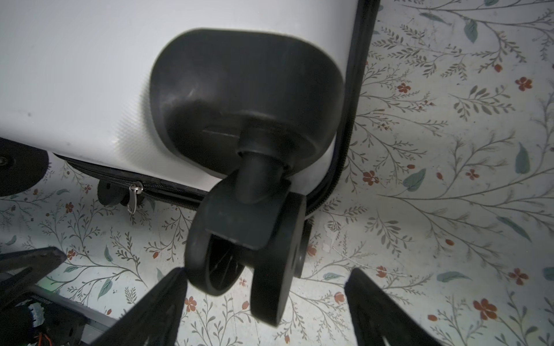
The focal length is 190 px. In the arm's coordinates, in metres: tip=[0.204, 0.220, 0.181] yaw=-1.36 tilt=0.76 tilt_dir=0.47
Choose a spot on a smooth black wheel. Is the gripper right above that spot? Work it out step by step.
Smooth black wheel: at (270, 239)
Spot straight below the gripper: (264, 279)
Error right in the picture ≈ 0.008 m
Error up in the picture ≈ 0.020 m
Picture right, in the arm's axes = (cos(yaw), sin(yaw)) = (cos(-1.36), sin(-1.36)) = (0.209, -0.978)
Picture up, in the arm's axes = (-sin(yaw), cos(yaw)) = (0.978, 0.209)
Move = error right * picture right + error up * picture up = 0.008 * (0.209, -0.978) + 0.020 * (0.978, 0.209) = (0.021, -0.004) m
New position = tip + move = (0.204, 0.220) + (0.021, -0.004) = (0.225, 0.216) m
Length of the move = sqrt(0.021^2 + (-0.004)^2) = 0.021 m
Lined up (within 0.02 m)? 0.021 >= 0.02, so no
